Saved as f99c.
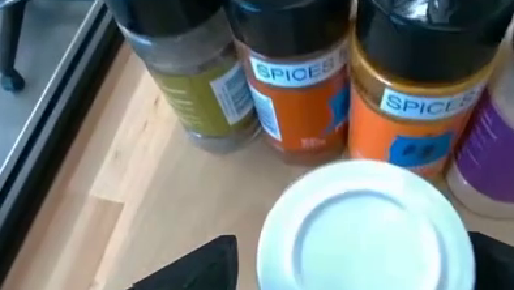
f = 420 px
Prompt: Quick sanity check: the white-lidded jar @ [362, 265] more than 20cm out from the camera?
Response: no

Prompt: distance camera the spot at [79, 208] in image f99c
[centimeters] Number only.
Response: 27.8

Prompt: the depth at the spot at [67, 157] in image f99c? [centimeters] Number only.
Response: 29.9

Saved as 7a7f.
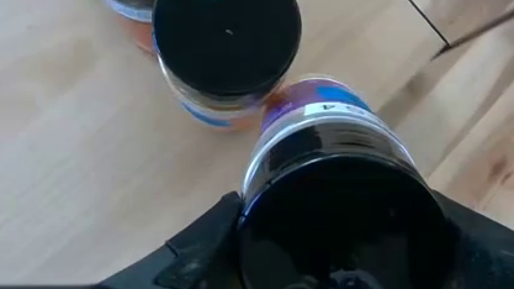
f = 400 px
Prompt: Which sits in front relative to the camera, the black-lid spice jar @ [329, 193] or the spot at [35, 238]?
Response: black-lid spice jar @ [329, 193]

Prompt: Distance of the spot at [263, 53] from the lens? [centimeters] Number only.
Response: 12.0

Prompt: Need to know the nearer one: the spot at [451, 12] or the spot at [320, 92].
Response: spot at [320, 92]

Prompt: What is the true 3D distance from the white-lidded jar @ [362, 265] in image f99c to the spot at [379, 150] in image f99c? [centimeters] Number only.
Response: 8.8

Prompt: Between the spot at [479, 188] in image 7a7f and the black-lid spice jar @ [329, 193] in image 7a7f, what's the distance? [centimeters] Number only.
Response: 25.7

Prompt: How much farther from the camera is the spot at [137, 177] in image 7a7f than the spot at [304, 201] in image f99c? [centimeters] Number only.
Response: 13.5

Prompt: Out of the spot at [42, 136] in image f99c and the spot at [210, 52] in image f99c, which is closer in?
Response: spot at [210, 52] in image f99c

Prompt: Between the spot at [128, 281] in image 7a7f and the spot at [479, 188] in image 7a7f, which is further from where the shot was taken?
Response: spot at [479, 188] in image 7a7f

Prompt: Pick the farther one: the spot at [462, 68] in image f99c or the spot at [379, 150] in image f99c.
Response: spot at [379, 150] in image f99c

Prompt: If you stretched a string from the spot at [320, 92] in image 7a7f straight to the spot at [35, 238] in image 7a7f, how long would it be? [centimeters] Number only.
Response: 17.6

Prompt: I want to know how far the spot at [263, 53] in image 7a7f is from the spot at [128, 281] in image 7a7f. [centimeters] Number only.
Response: 7.8

